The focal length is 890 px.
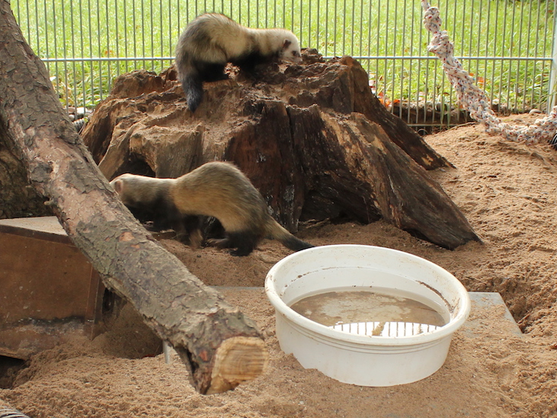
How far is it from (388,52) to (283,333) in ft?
17.8

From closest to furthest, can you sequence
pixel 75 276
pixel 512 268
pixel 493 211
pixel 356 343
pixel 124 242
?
pixel 124 242 < pixel 356 343 < pixel 75 276 < pixel 512 268 < pixel 493 211

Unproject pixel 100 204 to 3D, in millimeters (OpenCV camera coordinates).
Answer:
(-453, -10, 2274)

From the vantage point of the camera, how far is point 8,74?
264 centimetres

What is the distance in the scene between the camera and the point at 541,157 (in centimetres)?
671

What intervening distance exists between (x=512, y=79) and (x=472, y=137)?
3.70ft

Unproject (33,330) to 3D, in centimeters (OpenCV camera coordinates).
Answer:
(-102, 51, 366)

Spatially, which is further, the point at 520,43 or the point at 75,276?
the point at 520,43

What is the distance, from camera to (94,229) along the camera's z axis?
219cm

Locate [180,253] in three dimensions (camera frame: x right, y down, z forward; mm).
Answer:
(-517, 240, 4707)

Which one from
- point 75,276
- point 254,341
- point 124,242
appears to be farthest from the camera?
point 75,276

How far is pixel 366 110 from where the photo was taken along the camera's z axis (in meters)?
6.02

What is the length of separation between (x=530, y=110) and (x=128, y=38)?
3687 millimetres

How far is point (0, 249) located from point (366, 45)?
5286 millimetres

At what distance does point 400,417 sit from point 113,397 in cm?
101

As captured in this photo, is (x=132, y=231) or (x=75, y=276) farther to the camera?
(x=75, y=276)

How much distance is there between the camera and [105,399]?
3.08 metres

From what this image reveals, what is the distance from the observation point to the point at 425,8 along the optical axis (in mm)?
5152

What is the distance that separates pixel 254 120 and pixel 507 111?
353 cm

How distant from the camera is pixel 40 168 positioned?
2.43 m

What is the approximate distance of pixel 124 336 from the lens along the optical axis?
3775 mm

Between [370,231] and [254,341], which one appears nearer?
[254,341]

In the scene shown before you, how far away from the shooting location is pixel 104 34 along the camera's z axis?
8.13 meters
